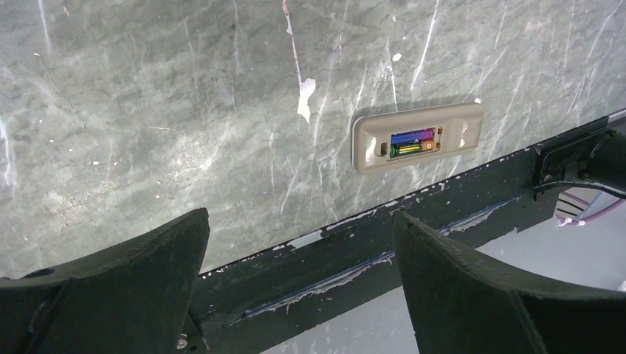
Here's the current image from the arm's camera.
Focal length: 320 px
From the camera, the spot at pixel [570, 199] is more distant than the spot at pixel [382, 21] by 18.9 cm.
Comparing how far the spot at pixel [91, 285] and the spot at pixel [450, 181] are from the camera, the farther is the spot at pixel [450, 181].
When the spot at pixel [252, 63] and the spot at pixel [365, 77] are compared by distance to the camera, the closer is the spot at pixel [252, 63].
